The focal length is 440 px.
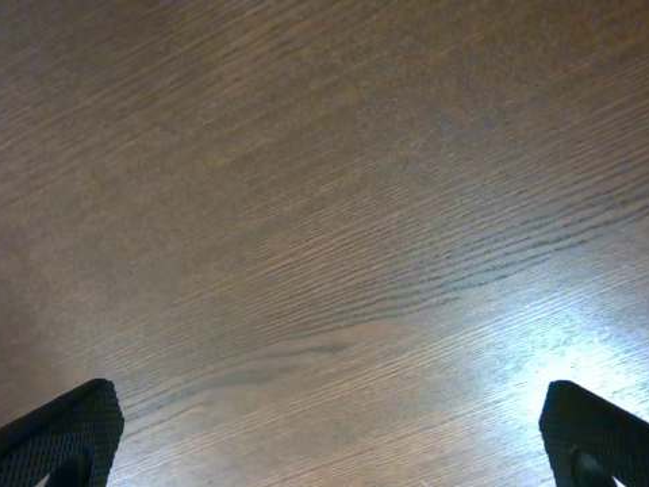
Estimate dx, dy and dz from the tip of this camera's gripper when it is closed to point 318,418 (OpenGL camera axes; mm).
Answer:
(-5, -82, -196)

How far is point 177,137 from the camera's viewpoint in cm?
25.6

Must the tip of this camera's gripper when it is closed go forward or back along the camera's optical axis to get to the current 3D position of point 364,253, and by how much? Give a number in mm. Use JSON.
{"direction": "forward", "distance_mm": 170}

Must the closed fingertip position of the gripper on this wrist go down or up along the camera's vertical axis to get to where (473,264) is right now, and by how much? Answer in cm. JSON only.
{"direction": "up", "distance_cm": 2.2}

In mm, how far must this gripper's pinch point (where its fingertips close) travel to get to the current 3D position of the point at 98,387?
47

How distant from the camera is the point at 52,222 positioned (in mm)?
272

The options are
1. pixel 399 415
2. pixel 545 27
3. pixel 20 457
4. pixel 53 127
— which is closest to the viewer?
pixel 20 457

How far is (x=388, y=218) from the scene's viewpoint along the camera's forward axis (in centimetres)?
25.9

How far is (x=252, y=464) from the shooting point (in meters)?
0.301

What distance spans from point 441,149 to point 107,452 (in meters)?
0.216

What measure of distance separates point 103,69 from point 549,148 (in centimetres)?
25.8

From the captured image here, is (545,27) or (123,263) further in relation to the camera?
(123,263)

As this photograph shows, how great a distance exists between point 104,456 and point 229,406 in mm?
213

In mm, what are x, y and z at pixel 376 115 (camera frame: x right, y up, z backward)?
(29, 72, -247)

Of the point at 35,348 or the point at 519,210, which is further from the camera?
the point at 35,348

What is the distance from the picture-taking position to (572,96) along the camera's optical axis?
0.238 meters

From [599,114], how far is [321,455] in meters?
0.271

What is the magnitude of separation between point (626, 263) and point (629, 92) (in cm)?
9.7

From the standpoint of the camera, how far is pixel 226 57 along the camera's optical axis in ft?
0.803

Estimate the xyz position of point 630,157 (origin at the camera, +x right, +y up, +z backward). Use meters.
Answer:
(0.173, 0.048, -0.243)

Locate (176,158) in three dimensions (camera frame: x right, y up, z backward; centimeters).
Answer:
(-8.7, 5.0, -25.9)

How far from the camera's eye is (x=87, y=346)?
0.289 meters

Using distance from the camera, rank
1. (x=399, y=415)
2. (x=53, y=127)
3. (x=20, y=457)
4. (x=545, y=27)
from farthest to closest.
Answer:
(x=399, y=415), (x=53, y=127), (x=545, y=27), (x=20, y=457)

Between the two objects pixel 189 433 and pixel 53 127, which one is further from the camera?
pixel 189 433

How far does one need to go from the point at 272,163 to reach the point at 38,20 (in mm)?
153

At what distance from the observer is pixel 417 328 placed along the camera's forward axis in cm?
27.3

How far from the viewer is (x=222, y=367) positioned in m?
0.287
